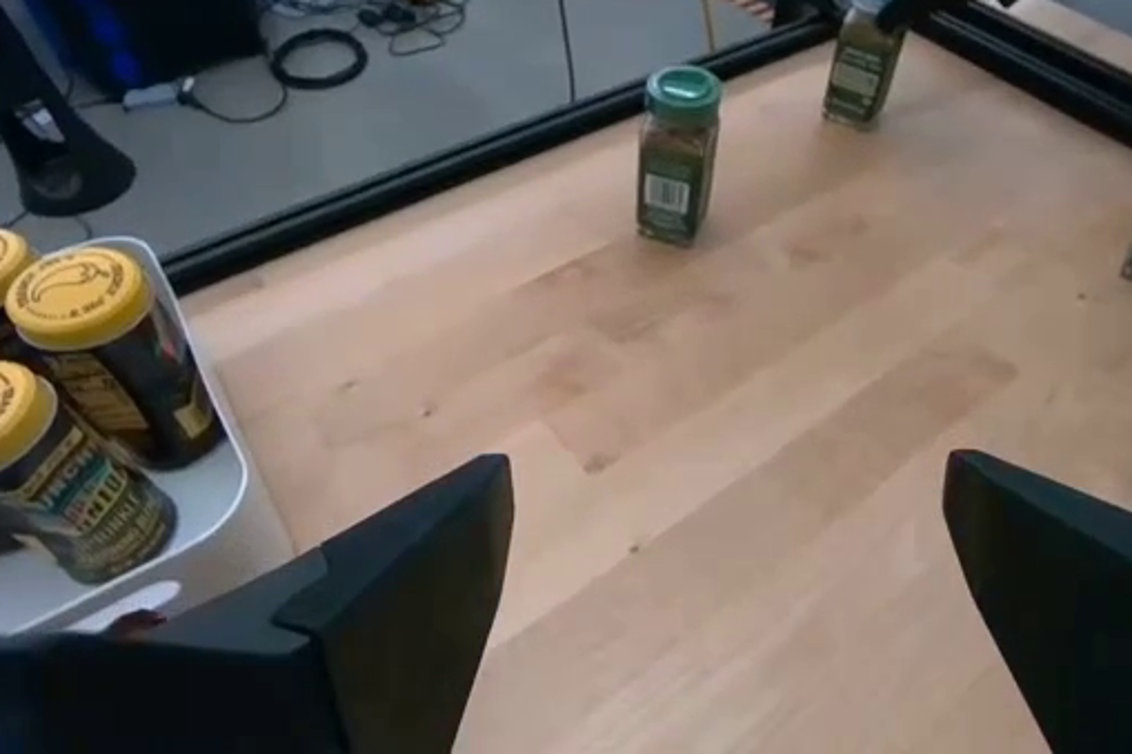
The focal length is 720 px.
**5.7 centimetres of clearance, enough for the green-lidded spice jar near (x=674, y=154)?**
Yes.

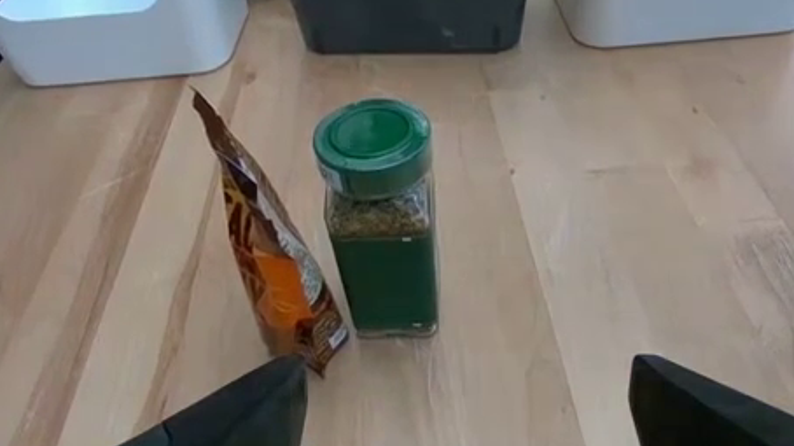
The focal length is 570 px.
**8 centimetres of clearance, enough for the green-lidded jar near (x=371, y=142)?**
Yes.

